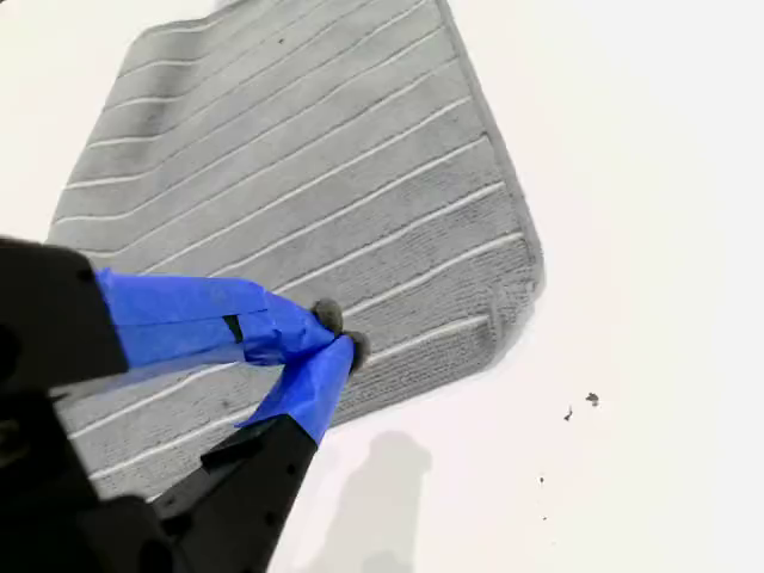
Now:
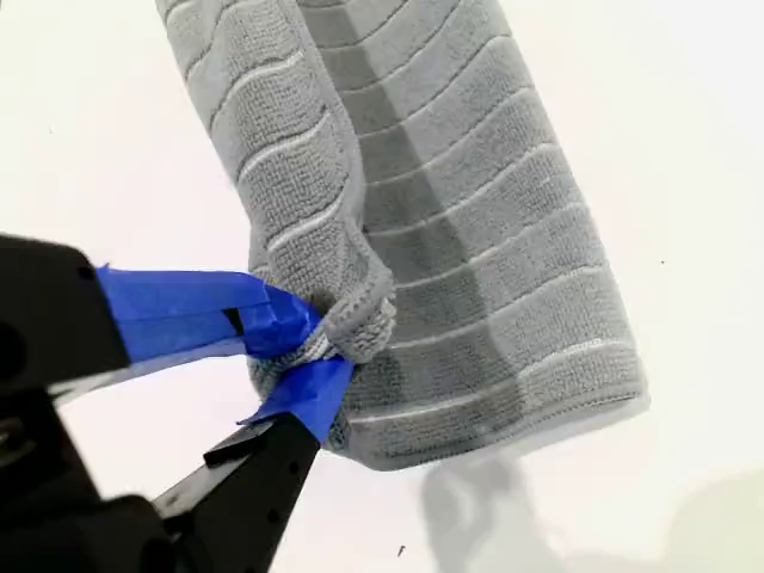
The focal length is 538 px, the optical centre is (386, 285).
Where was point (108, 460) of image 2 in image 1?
out of view
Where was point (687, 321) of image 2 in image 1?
[408, 409]
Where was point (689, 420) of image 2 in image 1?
[388, 503]
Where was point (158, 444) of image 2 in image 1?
out of view
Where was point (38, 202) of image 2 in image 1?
out of view
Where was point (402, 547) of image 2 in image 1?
out of view
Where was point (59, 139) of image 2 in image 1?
out of view
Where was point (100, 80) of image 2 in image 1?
out of view
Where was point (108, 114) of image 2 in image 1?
out of view
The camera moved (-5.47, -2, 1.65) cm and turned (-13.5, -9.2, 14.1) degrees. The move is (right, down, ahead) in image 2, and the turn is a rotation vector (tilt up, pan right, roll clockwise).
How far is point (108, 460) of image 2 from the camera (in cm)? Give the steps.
In image 1: out of view, so can't triangulate
Depth by eye ≈ 26.1 cm
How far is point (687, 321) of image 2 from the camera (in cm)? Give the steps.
In image 1: (408, 409)
Lens distortion: small
Corrected for the turn = (408, 409) rotated by (13.5, 9.2, -14.1) degrees = (508, 263)
Shift in x = 508 − 687 = -179 px
Pixels from centre = 508 − 386 = 122 px
Depth = (focal length × move right − pixels from centre × move ahead) ÷ shift = (538 × (-5.47) − 122 × 1.65) ÷ (-179) = (-2942.86 − 201.3) ÷ (-179) = -3144.16 ÷ (-179) = 17.6 cm
